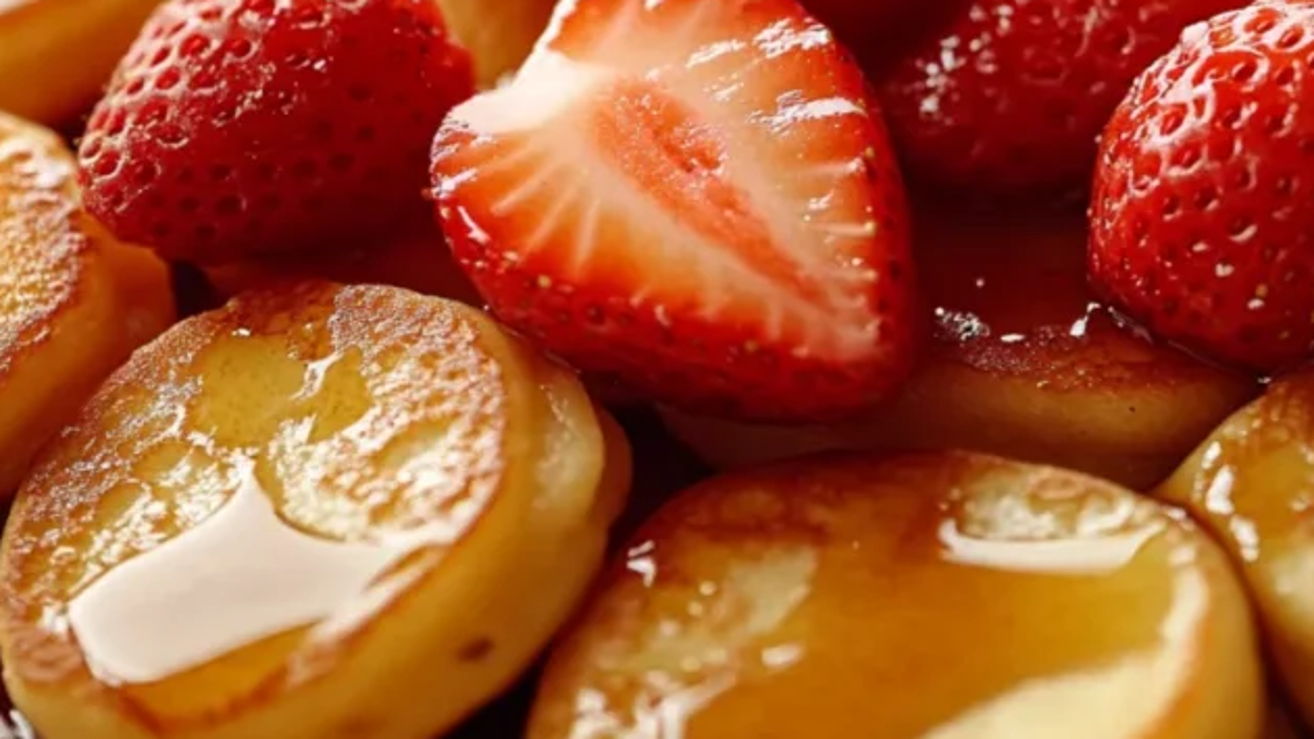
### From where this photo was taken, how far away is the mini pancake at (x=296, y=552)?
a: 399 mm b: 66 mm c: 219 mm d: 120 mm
c

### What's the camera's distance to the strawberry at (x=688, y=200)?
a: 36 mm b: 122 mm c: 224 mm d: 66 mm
c

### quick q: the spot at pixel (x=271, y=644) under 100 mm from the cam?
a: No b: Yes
a

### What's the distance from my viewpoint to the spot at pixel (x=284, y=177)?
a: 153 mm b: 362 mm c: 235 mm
c

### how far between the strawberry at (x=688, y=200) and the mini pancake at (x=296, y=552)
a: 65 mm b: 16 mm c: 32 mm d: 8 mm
c

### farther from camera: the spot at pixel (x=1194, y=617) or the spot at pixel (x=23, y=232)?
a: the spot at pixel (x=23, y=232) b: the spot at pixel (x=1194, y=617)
a

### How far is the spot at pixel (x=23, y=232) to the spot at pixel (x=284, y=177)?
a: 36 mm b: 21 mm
b

